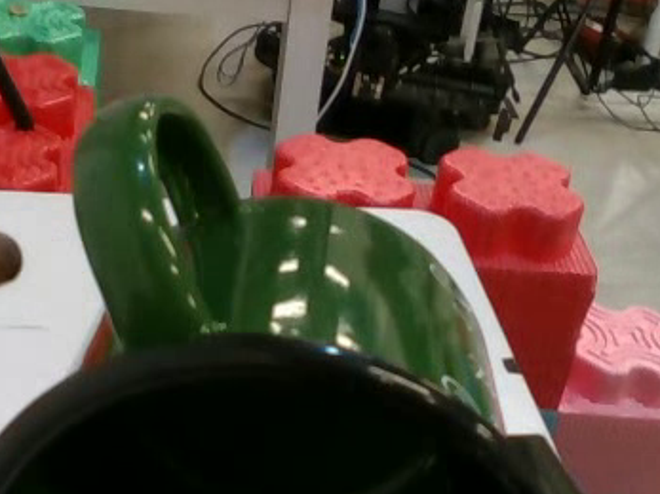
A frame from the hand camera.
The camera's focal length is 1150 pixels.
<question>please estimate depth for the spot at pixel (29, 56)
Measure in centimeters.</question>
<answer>116.4 centimeters</answer>
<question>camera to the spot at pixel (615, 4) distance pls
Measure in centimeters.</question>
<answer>246.0 centimeters</answer>
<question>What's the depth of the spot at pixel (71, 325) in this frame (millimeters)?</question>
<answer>692 millimeters</answer>
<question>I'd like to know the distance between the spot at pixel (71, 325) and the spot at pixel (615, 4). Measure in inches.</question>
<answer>78.7 inches</answer>
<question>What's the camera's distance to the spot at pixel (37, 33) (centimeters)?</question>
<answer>122.5 centimeters</answer>
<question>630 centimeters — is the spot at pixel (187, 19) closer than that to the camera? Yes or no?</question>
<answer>yes</answer>
